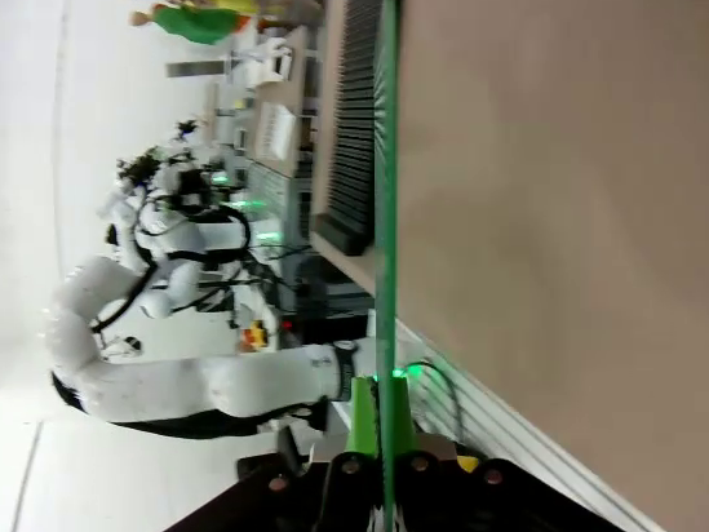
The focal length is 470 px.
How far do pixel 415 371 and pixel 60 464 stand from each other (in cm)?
348.2

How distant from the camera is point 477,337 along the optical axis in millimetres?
487

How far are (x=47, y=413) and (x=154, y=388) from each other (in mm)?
3769

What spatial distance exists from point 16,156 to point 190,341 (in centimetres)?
269.7

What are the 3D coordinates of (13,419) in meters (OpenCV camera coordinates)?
(-3.075, 1.346, 3.214)

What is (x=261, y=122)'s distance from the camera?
6.777 ft

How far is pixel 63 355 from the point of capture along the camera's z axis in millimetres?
715

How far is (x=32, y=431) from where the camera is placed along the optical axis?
3161 millimetres

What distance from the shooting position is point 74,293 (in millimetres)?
776

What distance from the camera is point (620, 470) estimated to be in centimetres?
30.2

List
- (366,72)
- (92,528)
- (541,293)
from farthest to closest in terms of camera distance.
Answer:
(92,528)
(366,72)
(541,293)

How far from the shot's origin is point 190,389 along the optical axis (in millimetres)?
785

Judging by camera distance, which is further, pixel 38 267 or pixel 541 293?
pixel 38 267

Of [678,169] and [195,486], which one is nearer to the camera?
[678,169]

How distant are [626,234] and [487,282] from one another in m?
0.181

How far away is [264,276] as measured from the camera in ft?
7.097

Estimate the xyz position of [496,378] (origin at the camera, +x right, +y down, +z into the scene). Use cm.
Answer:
(14.7, 11.7, 45.6)

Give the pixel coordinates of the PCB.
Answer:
(389, 177)
